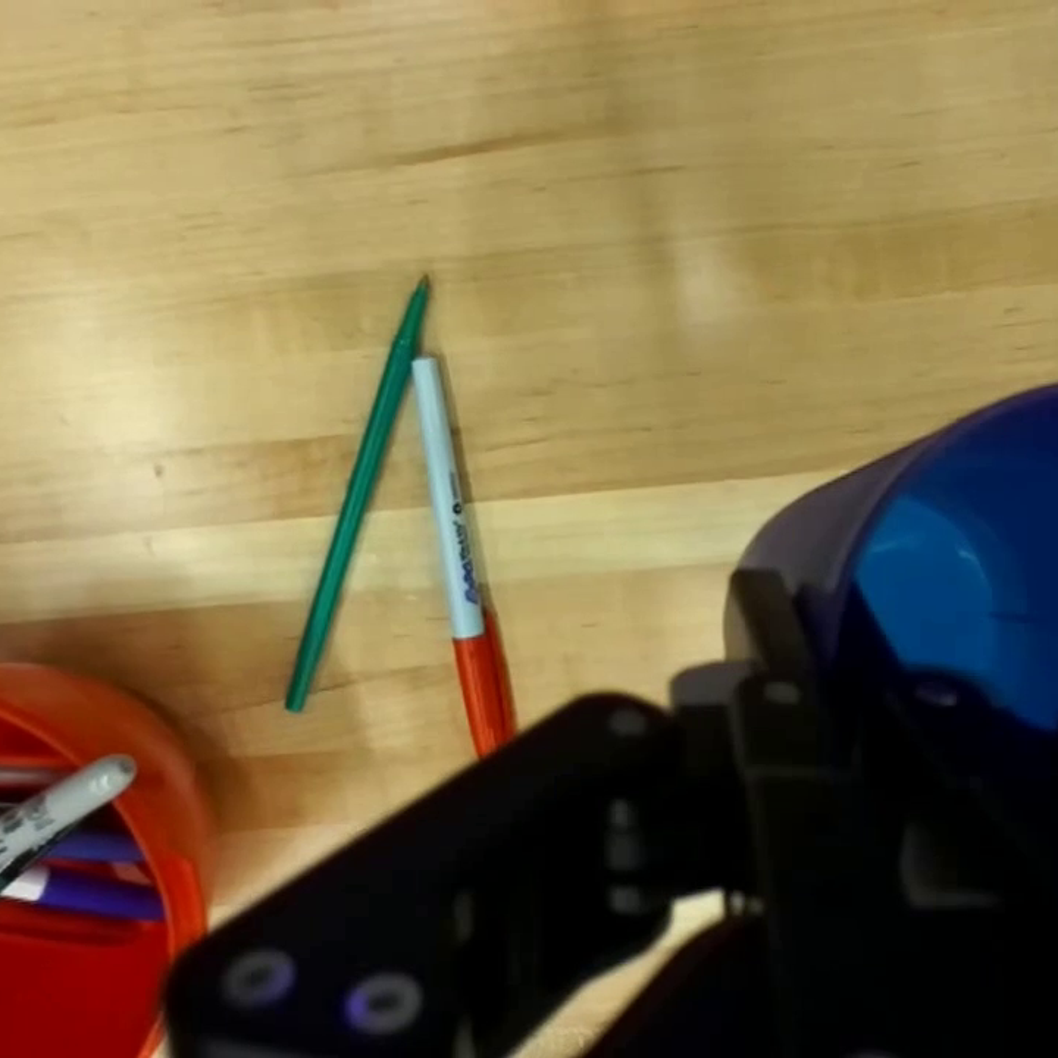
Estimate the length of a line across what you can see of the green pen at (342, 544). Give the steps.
Physical span ≈ 14.8 cm
Edges: (290, 711), (427, 278)
Apparent span = sqrt((427 - 290)^2 + (711 - 278)^2) = 454 px
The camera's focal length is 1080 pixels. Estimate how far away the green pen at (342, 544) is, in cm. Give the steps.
Distance = focal length * physical span / apparent span = 1080 * 14.8 / 454 = 35.2 cm
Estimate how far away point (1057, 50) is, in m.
0.328
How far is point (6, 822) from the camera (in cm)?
27.8
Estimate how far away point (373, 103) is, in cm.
33.6
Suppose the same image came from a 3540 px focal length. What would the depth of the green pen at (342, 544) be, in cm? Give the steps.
Distance = focal length * physical span / apparent span = 3540 * 14.8 / 454 = 115.4 cm
